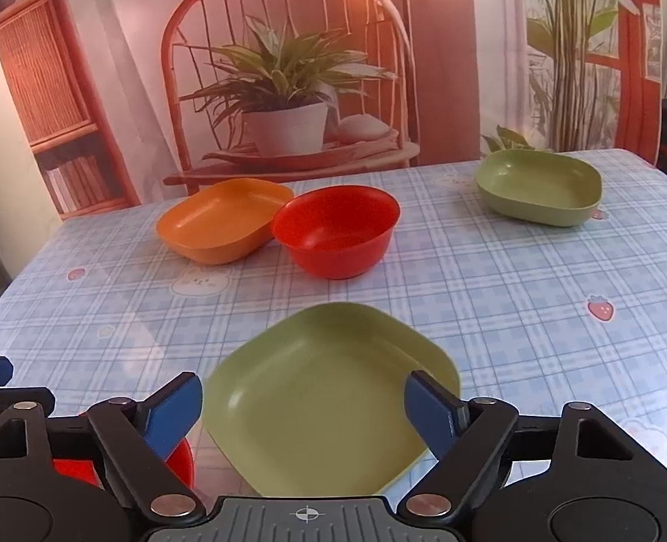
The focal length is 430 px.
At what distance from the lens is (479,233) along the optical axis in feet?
1.410

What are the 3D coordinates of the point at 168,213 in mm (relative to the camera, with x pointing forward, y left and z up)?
(499, 199, 71)

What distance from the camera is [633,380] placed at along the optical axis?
0.840ft

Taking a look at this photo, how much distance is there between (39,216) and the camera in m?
1.165

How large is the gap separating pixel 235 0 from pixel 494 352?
0.611 m

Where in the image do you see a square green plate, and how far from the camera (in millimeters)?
[328,394], 290 millimeters

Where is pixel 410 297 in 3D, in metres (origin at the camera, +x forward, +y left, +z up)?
(0.369, -0.066, -0.023)

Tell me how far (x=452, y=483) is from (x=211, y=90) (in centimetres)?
72.8

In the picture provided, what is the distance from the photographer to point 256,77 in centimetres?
65.3

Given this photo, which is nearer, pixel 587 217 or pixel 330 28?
pixel 587 217

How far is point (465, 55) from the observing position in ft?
2.073

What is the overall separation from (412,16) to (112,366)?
0.633m

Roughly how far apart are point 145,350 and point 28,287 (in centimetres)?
27.3

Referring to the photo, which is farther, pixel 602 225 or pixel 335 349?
pixel 602 225

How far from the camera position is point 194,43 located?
24.11 inches

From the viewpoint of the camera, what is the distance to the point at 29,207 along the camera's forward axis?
3.766 feet

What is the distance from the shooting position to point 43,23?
1.803 ft

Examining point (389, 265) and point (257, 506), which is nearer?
point (257, 506)
